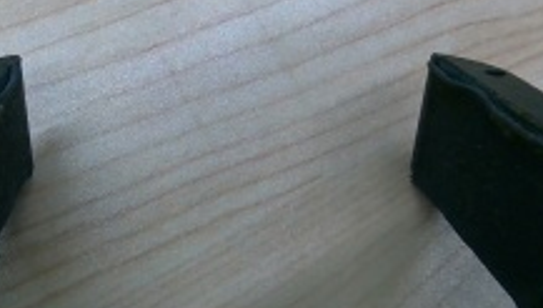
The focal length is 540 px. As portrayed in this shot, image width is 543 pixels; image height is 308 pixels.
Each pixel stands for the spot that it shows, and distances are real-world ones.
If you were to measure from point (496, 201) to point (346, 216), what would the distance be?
1.23 inches

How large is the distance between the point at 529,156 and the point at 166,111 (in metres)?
0.062

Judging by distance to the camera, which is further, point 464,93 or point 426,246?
point 426,246

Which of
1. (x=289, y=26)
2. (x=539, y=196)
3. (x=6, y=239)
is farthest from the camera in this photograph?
(x=289, y=26)

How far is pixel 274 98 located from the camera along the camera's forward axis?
109 mm

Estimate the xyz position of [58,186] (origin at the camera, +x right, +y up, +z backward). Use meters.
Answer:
(-0.039, -0.006, -0.097)

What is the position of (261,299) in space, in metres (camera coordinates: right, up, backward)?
(-0.002, -0.025, -0.097)

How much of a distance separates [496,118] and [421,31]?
49 mm

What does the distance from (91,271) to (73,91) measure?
0.035 m

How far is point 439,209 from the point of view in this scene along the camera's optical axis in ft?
0.321

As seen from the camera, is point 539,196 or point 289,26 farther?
point 289,26

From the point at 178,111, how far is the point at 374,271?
1.82 inches

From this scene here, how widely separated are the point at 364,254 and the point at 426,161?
2.0cm

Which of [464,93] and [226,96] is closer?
[464,93]

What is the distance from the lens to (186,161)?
102 millimetres

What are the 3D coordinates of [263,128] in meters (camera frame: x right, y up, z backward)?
(-0.002, 0.005, -0.107)

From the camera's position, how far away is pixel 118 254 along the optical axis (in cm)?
9.5

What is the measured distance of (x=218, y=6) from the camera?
0.114 meters

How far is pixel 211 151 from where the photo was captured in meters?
0.104

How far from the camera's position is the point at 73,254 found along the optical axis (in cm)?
9.4

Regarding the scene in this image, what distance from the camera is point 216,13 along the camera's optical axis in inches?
4.45

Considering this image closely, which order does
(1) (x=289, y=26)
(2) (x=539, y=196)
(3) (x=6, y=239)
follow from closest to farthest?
1. (2) (x=539, y=196)
2. (3) (x=6, y=239)
3. (1) (x=289, y=26)

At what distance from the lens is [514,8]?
0.125 meters
